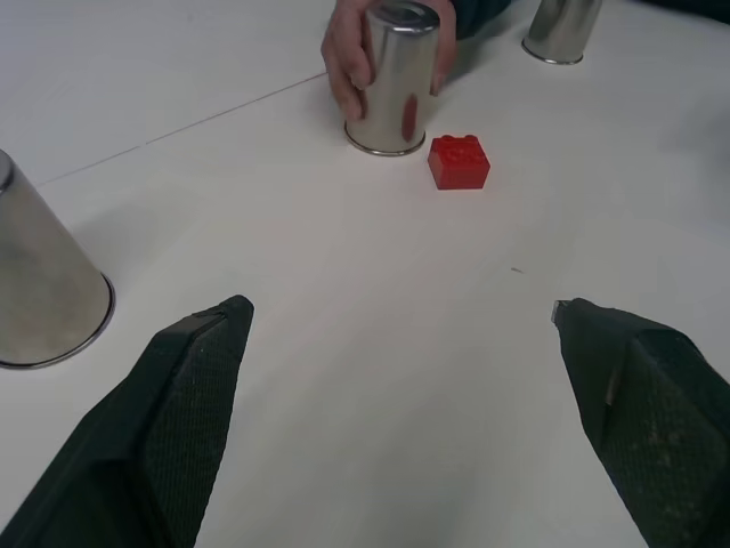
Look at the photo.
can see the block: yes
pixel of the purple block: not in this picture
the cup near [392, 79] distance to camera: 29 cm
